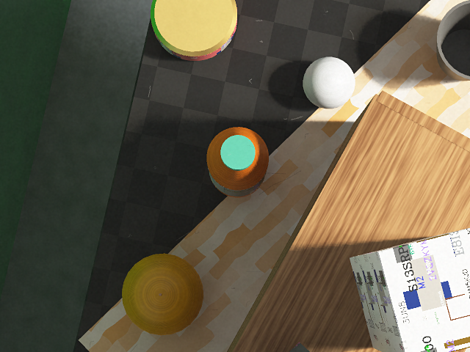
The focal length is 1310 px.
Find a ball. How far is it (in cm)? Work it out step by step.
Location: (328, 83)
Opposite edges: (303, 83), (354, 83)
Apparent span = 354 − 303 = 51 px
True span ≈ 4.9 cm
Depth = focal length × true span ÷ apparent span = 1310 × 4.9 ÷ 51 = 125.9 cm
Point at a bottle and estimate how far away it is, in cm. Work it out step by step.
Location: (237, 161)
Opposite edges: (207, 162), (268, 162)
Apparent span = 268 − 207 = 61 px
True span ≈ 5.5 cm
Depth = focal length × true span ÷ apparent span = 1310 × 5.5 ÷ 61 = 118.1 cm
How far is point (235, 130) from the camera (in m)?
1.176
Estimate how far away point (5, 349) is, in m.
2.006
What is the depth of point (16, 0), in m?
1.651
